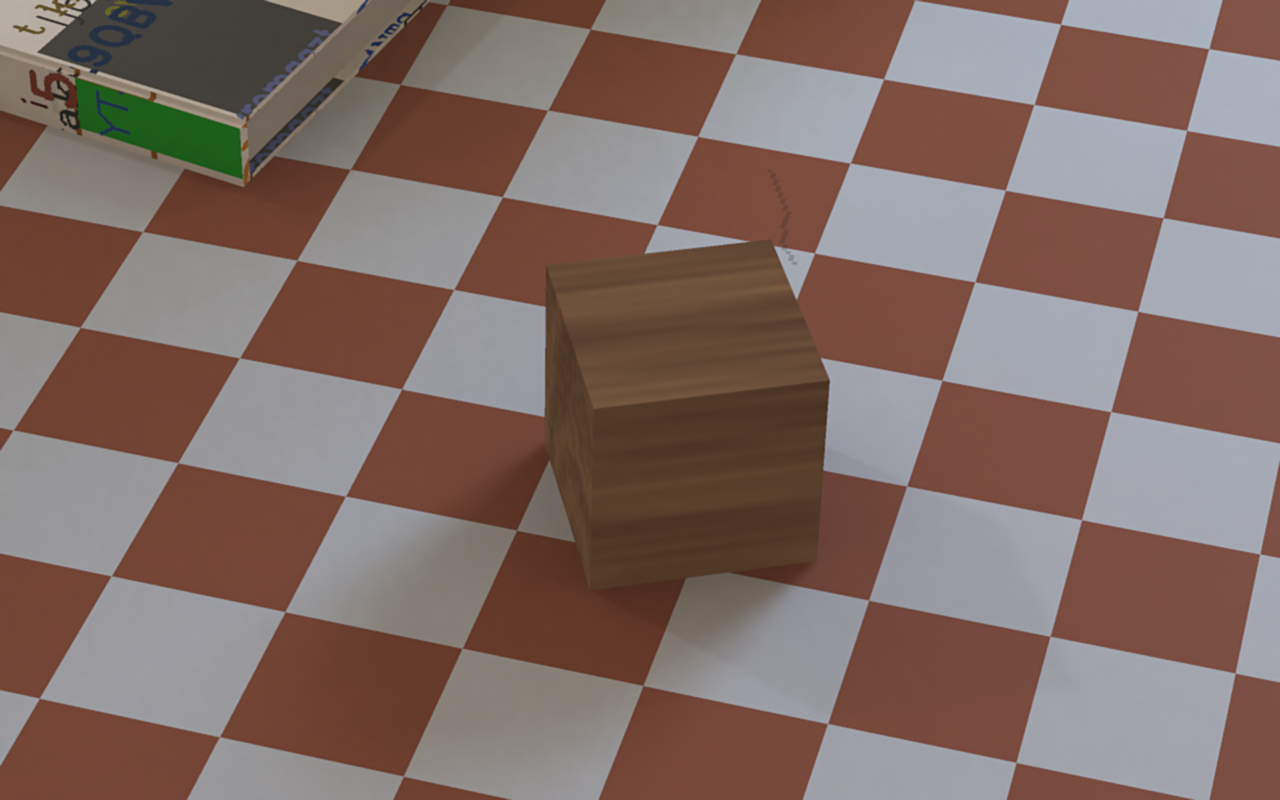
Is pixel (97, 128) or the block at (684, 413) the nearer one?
The block at (684, 413)
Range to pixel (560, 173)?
~54.5 centimeters
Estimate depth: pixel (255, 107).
~53.6 centimeters
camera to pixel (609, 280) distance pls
~47.2 centimeters
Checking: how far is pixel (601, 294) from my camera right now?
~47.0 centimeters
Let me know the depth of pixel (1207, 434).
~49.9 centimeters
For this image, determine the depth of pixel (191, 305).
~51.7 centimeters
